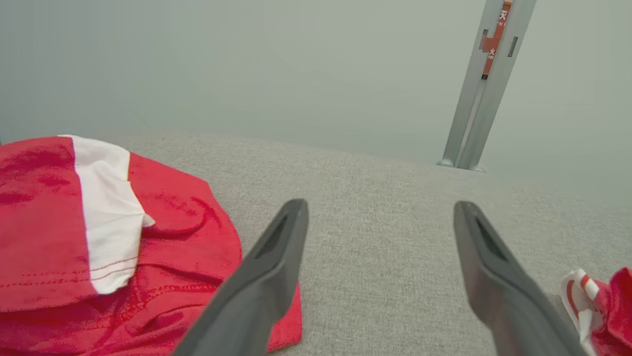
Q1. Need the camera-distance difference: point (507,135) minus point (449,197). Roughly is fine.
A1. With point (449,197) set to zero depth, point (507,135) sits at 342 mm.

Q2. Need the camera-distance difference: point (114,183) minus point (491,294). Roughly is fine.
A2. With point (491,294) set to zero depth, point (114,183) sits at 225 mm.

Q3. Need the camera-distance difference: point (236,62) minus point (416,209). Roughly is fine.
A3. With point (416,209) set to zero depth, point (236,62) sits at 393 mm.

Q4. What's the z-distance of point (472,67) from the camera? Roughly is fine.
A4. In camera coordinates, point (472,67) has a depth of 666 mm.

Q5. Kindly provide the distance between point (491,294) and point (449,197). Roughly is fine.
A5. The vector from point (491,294) to point (449,197) has a length of 310 mm.

Q6. Work out how far point (114,183) is from point (507,135). Roughly is fine.
A6. The distance separating point (114,183) and point (507,135) is roughly 690 mm.

